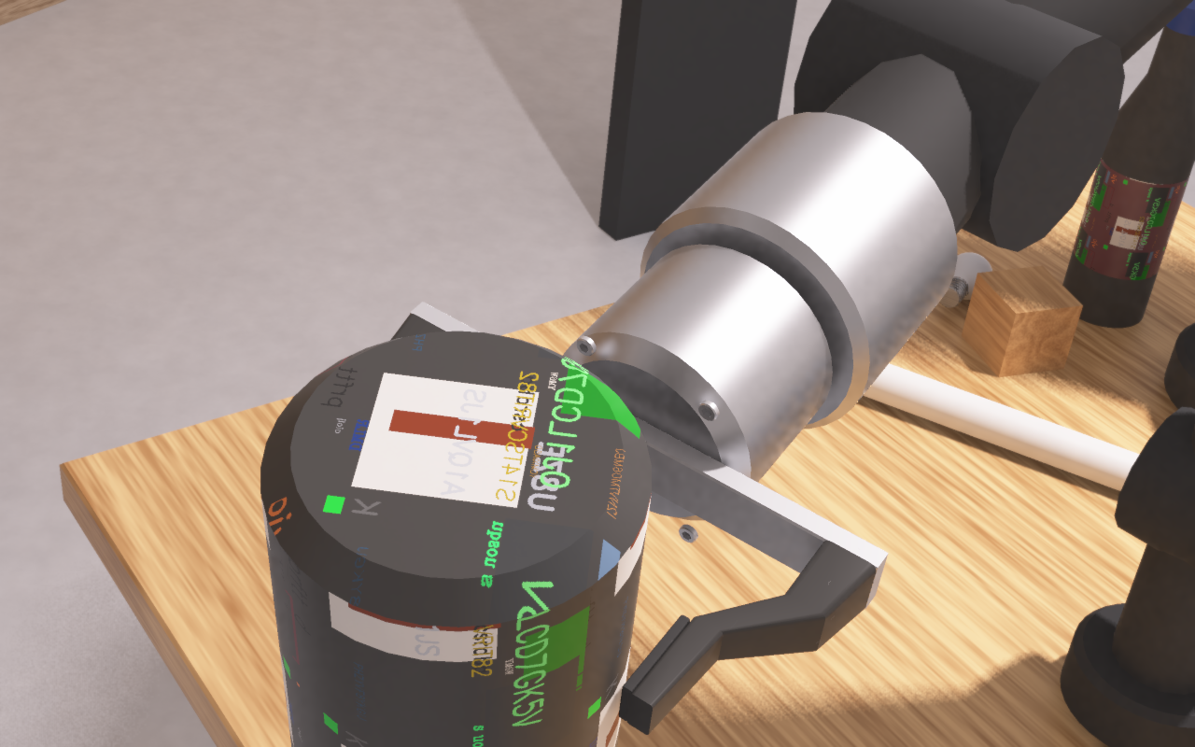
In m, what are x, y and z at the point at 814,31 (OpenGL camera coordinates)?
(0.065, 0.103, -0.500)

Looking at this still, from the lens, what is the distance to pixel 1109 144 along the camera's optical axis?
1119 mm

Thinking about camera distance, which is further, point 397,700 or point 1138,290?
point 1138,290

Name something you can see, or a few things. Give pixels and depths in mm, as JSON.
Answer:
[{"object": "bottle", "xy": [1138, 187], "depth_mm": 1110}]

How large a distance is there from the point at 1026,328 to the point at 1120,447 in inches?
4.45

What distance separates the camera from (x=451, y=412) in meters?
0.32

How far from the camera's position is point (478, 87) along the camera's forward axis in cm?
338.1

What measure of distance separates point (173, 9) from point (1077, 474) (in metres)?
2.93

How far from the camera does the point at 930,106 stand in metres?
0.46

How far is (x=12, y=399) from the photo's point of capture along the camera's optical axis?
239.8cm

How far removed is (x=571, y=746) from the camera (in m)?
0.34

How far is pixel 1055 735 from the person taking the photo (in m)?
0.84

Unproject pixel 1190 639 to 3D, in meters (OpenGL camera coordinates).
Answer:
(0.287, -0.128, -0.804)

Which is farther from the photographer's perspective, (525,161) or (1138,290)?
(525,161)

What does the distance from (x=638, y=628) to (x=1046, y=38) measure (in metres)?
0.48

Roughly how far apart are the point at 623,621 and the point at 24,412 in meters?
2.21

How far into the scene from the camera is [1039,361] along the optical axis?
1111 mm

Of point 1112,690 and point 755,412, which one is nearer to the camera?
point 755,412
